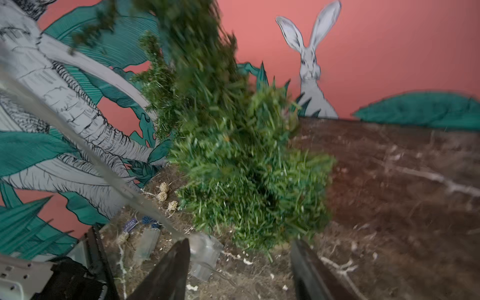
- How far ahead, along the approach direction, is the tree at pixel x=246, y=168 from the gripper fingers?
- about 10 cm
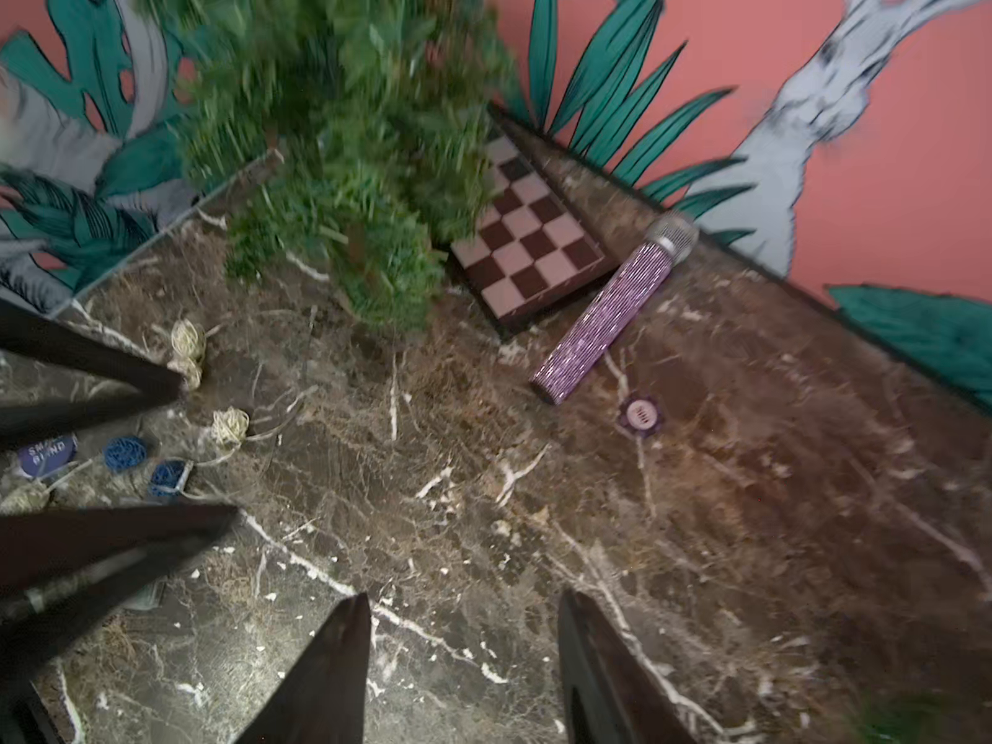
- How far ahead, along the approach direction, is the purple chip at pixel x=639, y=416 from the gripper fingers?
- about 28 cm
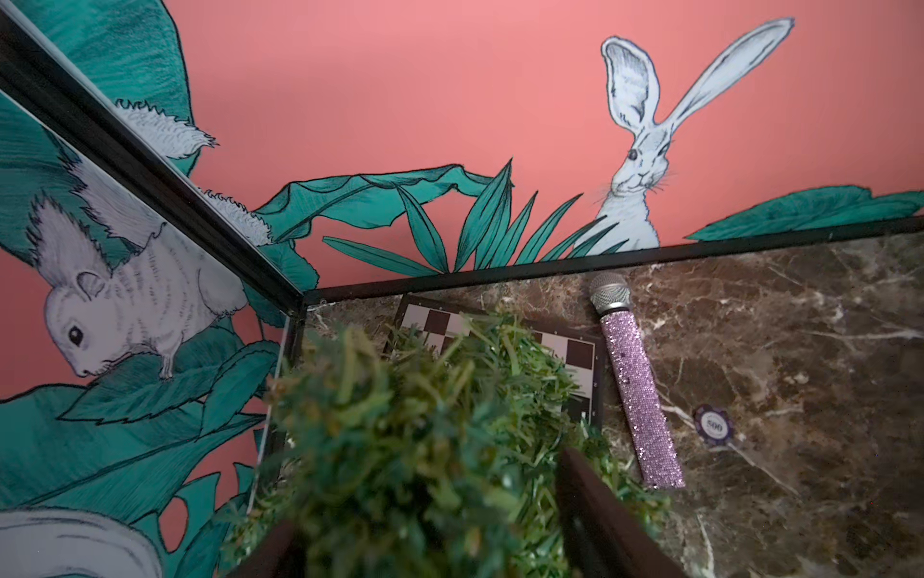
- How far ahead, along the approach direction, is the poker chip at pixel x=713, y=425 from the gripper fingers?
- about 20 cm
